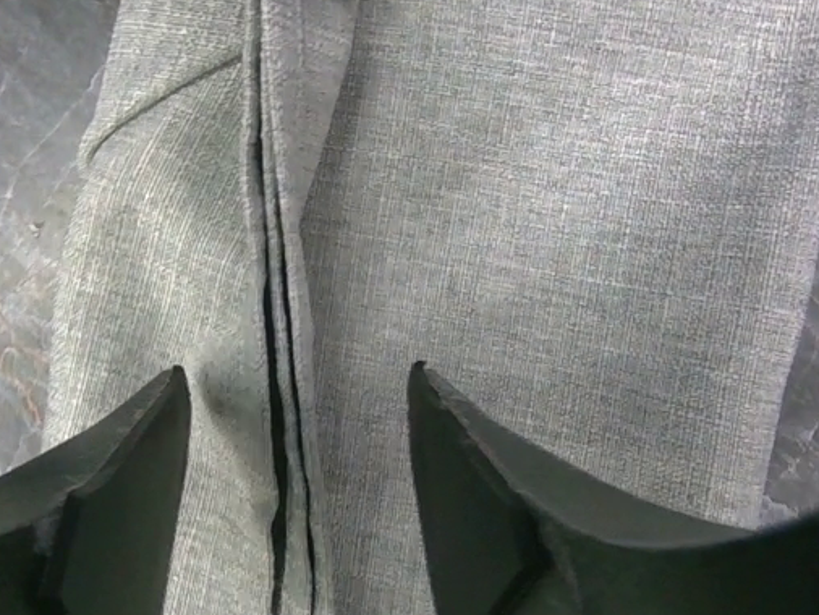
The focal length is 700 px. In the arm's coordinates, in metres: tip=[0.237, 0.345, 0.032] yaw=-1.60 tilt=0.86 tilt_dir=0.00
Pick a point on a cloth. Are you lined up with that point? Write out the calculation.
Cloth: pixel (483, 173)
Spot straight below the gripper: (299, 380)
Gap right in the picture ≈ 0.041 m
Gap up in the picture ≈ 0.046 m
Picture right, in the arm's axes = (cos(yaw), sin(yaw)) = (cos(-1.60), sin(-1.60)) = (-0.029, -1.000)
Picture up, in the arm's axes = (-sin(yaw), cos(yaw)) = (1.000, -0.029)
Move = gap right * picture right + gap up * picture up = 0.041 * (-0.029, -1.000) + 0.046 * (1.000, -0.029) = (0.045, -0.042) m
Goal = tip + move = (0.237, 0.345) + (0.045, -0.042) = (0.282, 0.303) m
Length of the move = sqrt(0.045^2 + (-0.042)^2) = 0.062 m
Lined up (within 0.02 m)? 0.062 >= 0.02, so no
